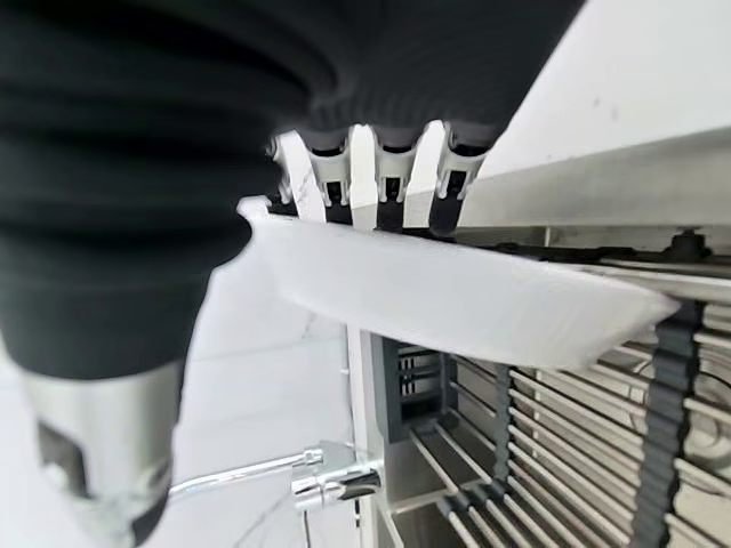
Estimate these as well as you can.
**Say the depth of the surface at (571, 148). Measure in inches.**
Around 5.0 in

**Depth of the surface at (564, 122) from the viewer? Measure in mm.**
Around 130 mm

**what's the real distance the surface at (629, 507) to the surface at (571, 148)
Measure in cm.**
Around 19.1 cm

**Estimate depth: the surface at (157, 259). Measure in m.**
Around 0.054 m

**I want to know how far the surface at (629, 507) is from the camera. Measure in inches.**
Around 7.5 in

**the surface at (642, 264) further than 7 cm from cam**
Yes

